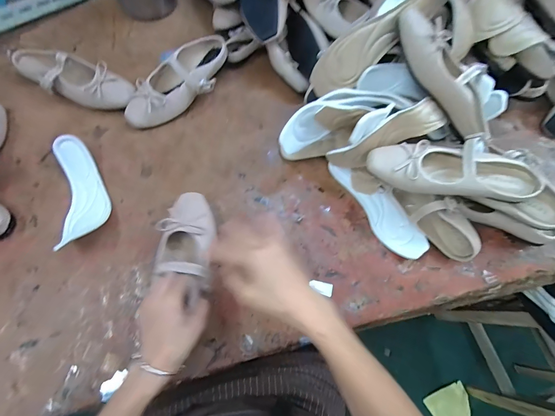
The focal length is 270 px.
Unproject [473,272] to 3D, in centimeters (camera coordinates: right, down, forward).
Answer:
(34.3, 11.3, 48.2)

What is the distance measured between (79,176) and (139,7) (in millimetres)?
419

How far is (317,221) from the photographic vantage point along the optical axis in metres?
0.504

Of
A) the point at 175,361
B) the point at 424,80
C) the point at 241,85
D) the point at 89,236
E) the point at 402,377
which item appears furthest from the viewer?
the point at 402,377

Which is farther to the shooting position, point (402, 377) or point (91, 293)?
point (402, 377)

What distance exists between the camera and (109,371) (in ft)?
1.357

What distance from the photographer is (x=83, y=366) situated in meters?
0.411

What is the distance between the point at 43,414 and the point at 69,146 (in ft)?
1.366

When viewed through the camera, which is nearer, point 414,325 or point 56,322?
point 56,322

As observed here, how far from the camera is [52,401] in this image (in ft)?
1.294

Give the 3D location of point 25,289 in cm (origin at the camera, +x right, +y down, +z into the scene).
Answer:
(-40.5, 13.1, 44.2)

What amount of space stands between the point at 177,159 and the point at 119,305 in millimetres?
274

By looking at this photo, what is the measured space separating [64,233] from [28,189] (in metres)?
0.131

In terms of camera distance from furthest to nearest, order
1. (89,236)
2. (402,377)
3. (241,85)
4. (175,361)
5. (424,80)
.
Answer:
(402,377) > (241,85) > (89,236) > (424,80) > (175,361)

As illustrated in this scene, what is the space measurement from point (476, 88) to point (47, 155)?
776 millimetres

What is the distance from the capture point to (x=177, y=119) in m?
0.558

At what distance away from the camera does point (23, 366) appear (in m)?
0.408

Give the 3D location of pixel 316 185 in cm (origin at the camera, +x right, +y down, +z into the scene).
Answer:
(7.5, -4.2, 52.2)

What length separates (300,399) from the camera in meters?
0.440

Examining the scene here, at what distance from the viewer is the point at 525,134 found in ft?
1.927

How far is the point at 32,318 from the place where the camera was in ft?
1.411

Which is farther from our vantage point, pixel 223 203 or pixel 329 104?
pixel 223 203

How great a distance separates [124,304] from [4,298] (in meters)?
0.196
